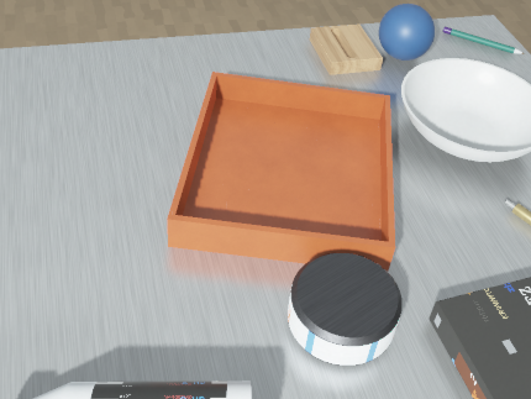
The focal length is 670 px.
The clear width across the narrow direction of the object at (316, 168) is 17.4 cm.
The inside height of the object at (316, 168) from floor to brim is 2.9 cm.
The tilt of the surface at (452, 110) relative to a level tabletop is 4°.
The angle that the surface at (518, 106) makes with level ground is 48°.
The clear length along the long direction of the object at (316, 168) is 19.6 cm.
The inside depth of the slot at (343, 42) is 0.9 cm.
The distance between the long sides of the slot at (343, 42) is 1.3 cm.
